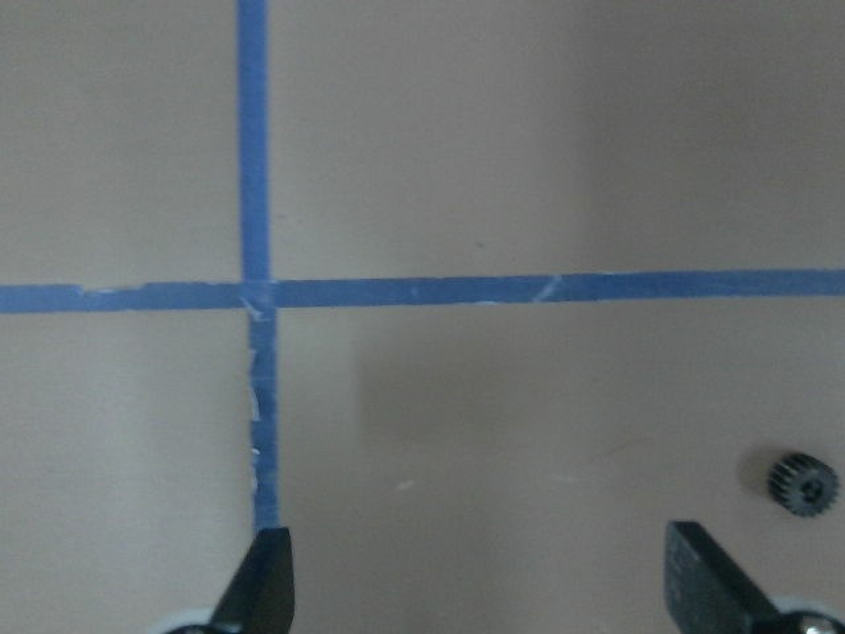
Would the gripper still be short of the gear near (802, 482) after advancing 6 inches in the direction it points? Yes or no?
No.
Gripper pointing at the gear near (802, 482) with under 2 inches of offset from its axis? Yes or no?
No.
